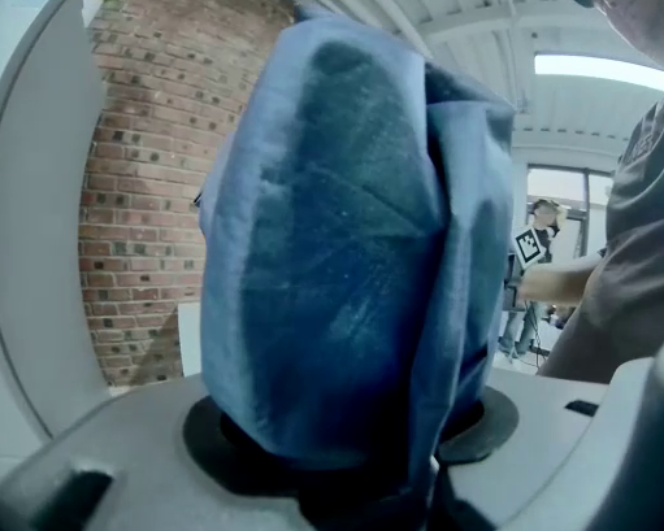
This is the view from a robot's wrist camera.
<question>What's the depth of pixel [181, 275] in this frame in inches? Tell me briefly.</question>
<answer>Roughly 28 inches.</answer>
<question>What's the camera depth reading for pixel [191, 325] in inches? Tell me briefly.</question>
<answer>The camera is 24 inches from pixel [191, 325].</answer>
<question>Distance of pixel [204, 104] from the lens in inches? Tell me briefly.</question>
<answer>I'd estimate 23 inches.</answer>
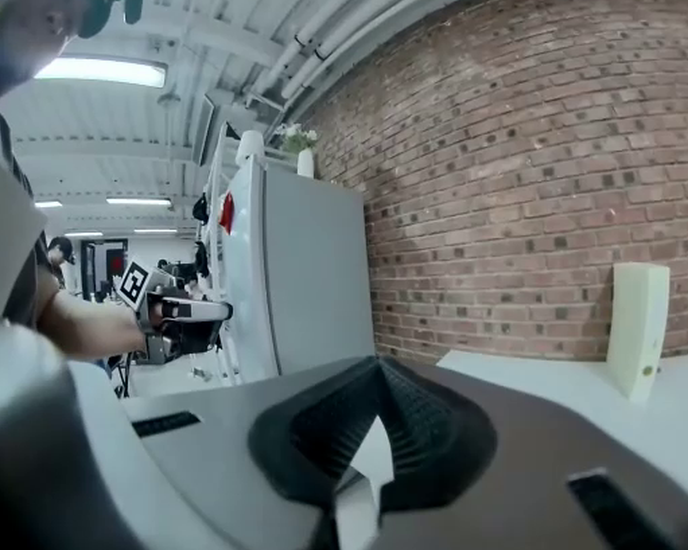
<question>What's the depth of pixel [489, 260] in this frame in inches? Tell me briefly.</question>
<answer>Roughly 24 inches.</answer>
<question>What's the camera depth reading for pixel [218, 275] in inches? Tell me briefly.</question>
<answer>The camera is 40 inches from pixel [218, 275].</answer>
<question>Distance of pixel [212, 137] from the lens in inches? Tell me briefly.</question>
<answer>I'd estimate 71 inches.</answer>
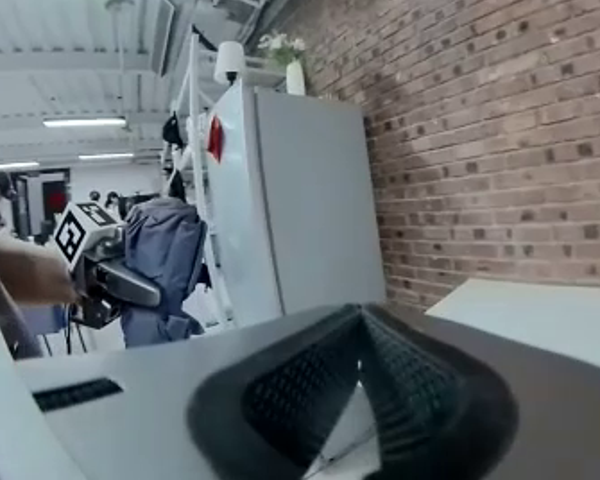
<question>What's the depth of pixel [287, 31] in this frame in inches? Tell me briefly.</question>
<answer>Roughly 60 inches.</answer>
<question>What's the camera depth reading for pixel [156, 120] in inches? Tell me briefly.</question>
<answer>The camera is 170 inches from pixel [156, 120].</answer>
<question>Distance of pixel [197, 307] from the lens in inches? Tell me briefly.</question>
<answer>I'd estimate 86 inches.</answer>
